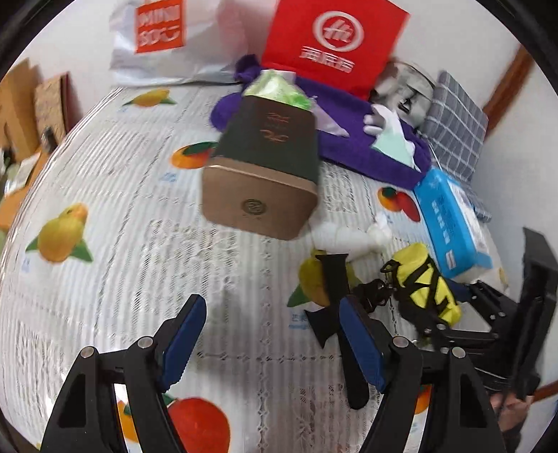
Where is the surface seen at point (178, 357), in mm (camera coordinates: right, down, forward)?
(-39, 50, 68)

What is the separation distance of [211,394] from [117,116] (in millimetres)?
343

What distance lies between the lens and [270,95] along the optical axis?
0.768 feet

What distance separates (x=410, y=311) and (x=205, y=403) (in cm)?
18.3

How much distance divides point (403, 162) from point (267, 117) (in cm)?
23.5

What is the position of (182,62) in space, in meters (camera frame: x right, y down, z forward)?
(-0.145, -0.257, 0.245)

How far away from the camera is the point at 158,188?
0.584 feet

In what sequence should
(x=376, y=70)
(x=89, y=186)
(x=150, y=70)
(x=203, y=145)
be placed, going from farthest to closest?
(x=376, y=70)
(x=150, y=70)
(x=203, y=145)
(x=89, y=186)

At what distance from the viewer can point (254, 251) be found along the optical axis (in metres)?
0.173

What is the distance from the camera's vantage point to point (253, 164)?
136 millimetres

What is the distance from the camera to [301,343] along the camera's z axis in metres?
0.142

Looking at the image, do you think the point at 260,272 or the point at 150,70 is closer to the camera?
the point at 260,272

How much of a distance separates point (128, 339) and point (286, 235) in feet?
0.481

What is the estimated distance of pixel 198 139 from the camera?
227 mm

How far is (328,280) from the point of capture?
17.4 cm

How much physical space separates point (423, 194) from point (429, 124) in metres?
0.200

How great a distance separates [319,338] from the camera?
14.6 centimetres

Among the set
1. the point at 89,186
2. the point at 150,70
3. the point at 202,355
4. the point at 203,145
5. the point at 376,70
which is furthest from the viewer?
the point at 376,70

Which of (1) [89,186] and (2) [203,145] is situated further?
(2) [203,145]

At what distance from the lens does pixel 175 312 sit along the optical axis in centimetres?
12.9

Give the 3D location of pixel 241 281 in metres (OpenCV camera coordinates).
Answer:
(-0.027, 0.040, 0.156)

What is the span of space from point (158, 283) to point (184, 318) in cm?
7.0

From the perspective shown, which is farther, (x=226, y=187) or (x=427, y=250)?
(x=427, y=250)
